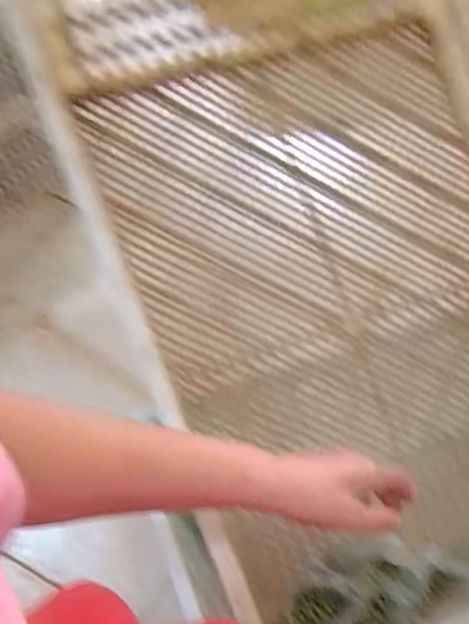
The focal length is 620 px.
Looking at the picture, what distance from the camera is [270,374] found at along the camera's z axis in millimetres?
680

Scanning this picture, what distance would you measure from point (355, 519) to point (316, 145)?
46.1 centimetres

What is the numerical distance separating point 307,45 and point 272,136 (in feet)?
0.35

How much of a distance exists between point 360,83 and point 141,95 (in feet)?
0.78

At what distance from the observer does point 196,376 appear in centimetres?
67.7

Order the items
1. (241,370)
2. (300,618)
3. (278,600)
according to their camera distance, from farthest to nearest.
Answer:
1. (241,370)
2. (278,600)
3. (300,618)

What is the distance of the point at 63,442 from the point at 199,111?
463 millimetres

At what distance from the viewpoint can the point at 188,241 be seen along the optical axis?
734 mm

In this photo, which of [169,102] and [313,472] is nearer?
[313,472]

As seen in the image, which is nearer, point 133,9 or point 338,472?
point 338,472

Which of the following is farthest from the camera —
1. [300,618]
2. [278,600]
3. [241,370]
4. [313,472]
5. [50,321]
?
[50,321]

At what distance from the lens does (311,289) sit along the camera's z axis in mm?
716

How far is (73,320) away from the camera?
1.17m

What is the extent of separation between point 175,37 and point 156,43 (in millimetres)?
20

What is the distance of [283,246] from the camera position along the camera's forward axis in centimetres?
73.3

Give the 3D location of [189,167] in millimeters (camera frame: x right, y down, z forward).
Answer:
(-41, -141, 757)

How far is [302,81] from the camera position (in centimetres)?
78.3

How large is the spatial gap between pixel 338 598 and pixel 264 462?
18.8 cm

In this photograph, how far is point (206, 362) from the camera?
26.85 inches

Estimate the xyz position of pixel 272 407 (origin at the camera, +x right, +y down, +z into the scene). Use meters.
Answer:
(0.041, 0.104, 0.673)

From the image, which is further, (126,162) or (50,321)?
(50,321)

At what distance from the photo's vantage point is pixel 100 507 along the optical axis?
41.9 centimetres

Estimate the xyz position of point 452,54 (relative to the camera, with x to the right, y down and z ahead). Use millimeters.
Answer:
(252, -277, 782)
